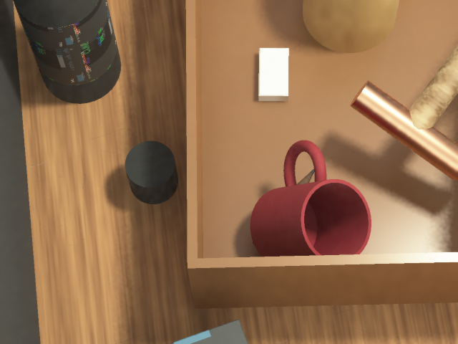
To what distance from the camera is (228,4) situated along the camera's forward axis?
1.191 m

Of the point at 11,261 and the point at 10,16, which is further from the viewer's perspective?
the point at 10,16

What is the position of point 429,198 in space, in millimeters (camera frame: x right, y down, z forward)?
(181, 24, 1113)

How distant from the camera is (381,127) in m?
1.049

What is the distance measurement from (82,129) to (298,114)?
201mm

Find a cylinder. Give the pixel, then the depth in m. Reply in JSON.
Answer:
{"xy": [152, 172], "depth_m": 1.086}

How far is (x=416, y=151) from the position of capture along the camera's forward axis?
1.050 meters

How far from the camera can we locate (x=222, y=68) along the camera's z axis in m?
1.166

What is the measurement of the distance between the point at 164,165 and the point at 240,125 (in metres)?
0.096

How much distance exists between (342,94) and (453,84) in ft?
0.477

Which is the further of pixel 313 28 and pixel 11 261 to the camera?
pixel 313 28

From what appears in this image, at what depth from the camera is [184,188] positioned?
112.6 centimetres

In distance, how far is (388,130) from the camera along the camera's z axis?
1048 millimetres

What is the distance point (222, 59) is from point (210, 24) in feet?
0.130

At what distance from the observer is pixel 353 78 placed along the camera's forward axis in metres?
1.159

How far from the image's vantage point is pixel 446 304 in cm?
108.0

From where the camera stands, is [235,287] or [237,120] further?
[237,120]

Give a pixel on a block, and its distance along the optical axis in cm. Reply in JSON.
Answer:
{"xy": [273, 74], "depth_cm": 114.7}

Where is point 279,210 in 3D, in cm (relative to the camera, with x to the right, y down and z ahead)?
(4.2, 3.2, 103.1)
